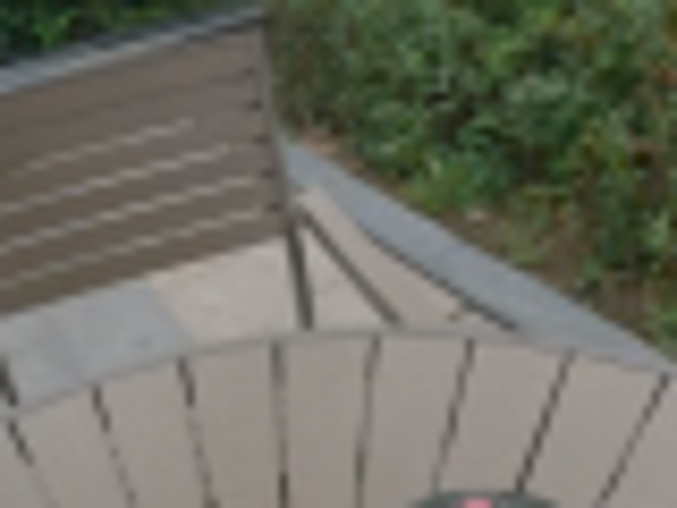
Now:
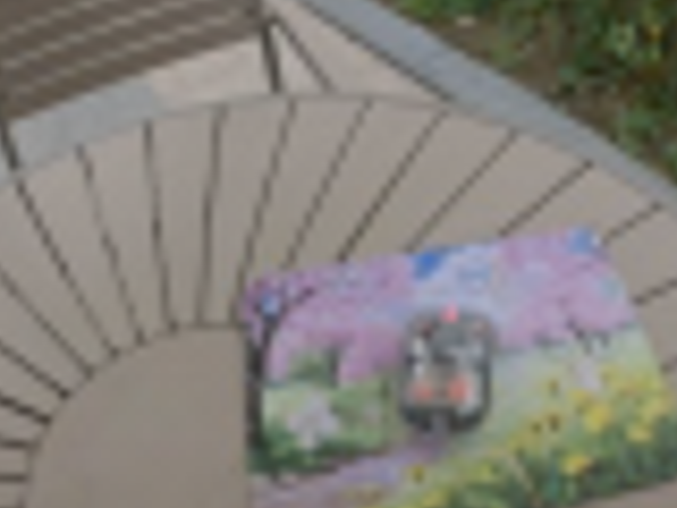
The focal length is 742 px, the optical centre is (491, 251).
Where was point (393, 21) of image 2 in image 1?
[402, 214]
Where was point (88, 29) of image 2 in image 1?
[87, 217]
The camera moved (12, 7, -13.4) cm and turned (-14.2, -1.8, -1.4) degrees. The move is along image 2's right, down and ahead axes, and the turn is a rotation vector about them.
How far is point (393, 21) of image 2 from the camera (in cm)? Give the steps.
Same point in image 1: (402, 214)
Lens distortion: too large to triangulate
Estimated depth ≈ 234.9 cm
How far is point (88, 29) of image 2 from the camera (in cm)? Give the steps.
Same point in image 1: (87, 217)
Lens distortion: too large to triangulate
Estimated depth ≈ 99.6 cm
